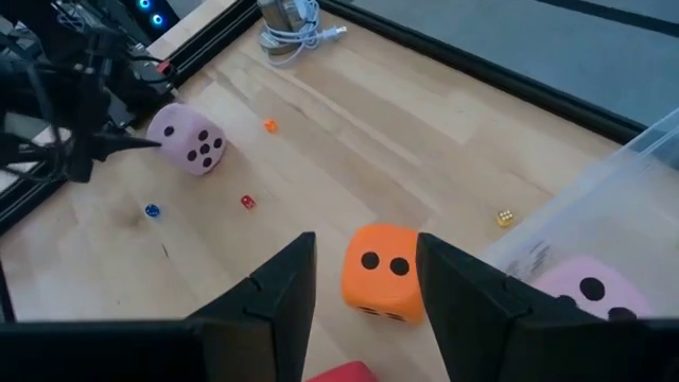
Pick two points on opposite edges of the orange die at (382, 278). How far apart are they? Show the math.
Real span ≈ 8.2 cm
Opposite edges: (382, 225), (382, 314)
Span in the image = 314 − 225 = 89 px
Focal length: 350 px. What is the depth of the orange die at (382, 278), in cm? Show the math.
Depth = focal length × real span ÷ span in the image = 350 × 8.2 ÷ 89 = 32.2 cm
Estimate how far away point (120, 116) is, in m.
0.621
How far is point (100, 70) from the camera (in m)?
0.362
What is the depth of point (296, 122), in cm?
53.7
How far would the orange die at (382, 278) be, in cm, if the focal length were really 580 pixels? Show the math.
Depth = focal length × real span ÷ span in the image = 580 × 8.2 ÷ 89 = 53.4 cm
